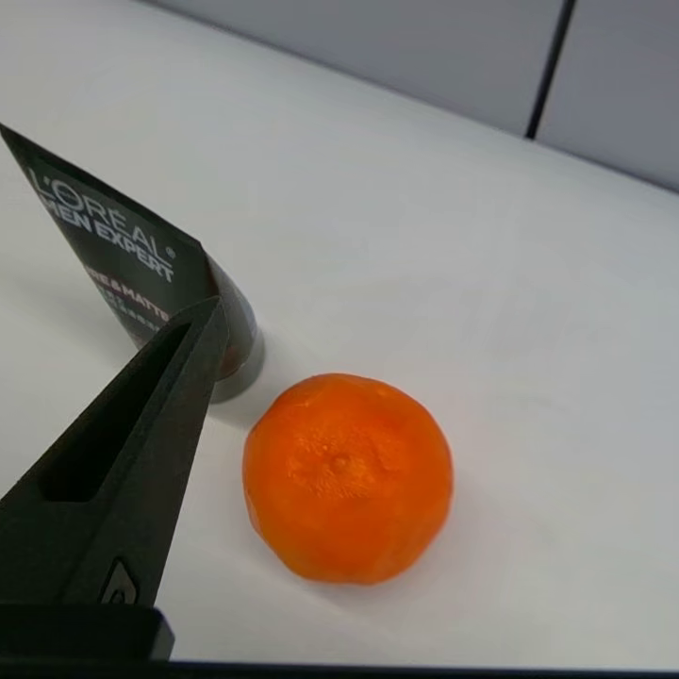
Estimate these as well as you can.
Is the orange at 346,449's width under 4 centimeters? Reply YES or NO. NO
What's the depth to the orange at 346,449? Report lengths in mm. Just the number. 193
